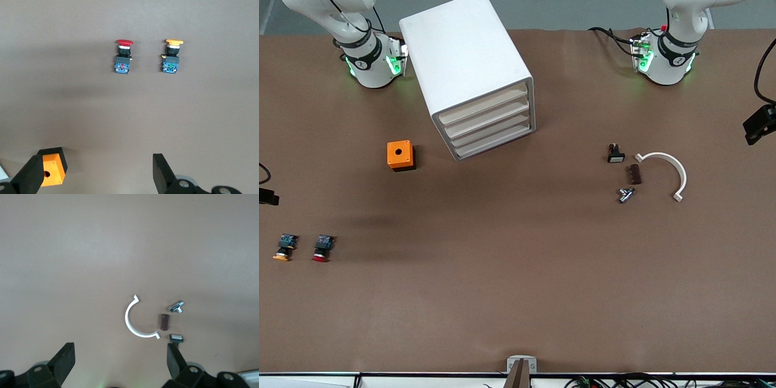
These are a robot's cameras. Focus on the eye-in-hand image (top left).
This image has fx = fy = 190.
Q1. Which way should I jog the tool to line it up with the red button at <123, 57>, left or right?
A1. right

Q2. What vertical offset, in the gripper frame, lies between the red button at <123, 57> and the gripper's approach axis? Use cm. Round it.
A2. up: 10

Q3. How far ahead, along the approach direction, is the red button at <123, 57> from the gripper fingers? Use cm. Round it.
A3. 29

